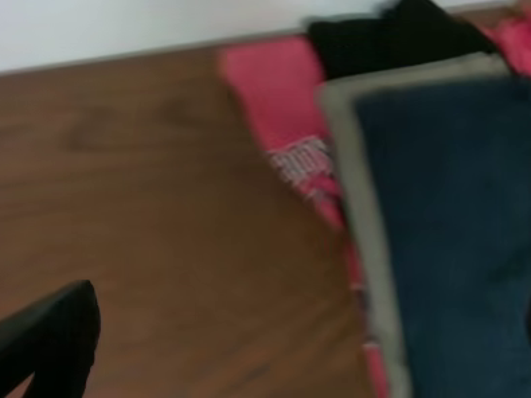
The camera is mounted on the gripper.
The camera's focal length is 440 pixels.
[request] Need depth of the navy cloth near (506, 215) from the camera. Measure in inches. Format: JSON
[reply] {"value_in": 15}
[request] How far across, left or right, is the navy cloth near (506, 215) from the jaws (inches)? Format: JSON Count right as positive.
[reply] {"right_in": 7}
